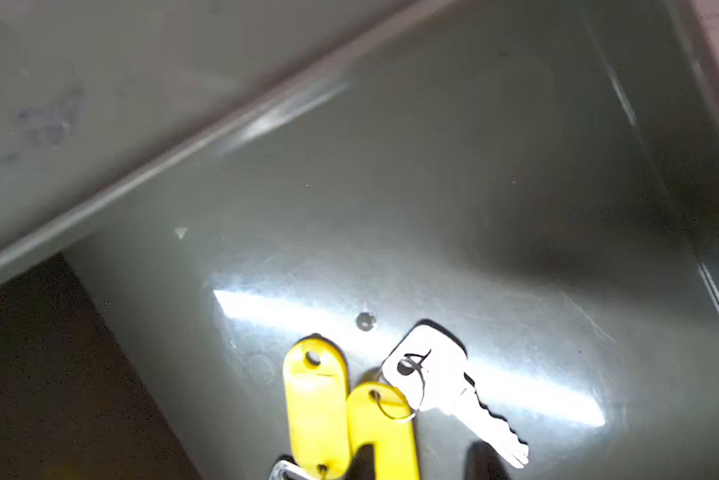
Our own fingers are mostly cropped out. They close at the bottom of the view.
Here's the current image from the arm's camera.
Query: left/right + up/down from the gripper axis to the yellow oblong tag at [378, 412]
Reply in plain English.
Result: The in-plane displacement from the gripper axis to the yellow oblong tag at [378, 412] amounts to 0.02 metres left and 0.03 metres down.
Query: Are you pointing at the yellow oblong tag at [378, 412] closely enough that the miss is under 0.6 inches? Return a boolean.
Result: False
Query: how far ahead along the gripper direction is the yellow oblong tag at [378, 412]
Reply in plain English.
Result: Moving straight along its axis, the tool tip reaches the level of the yellow oblong tag at [378, 412] after 0.04 metres.
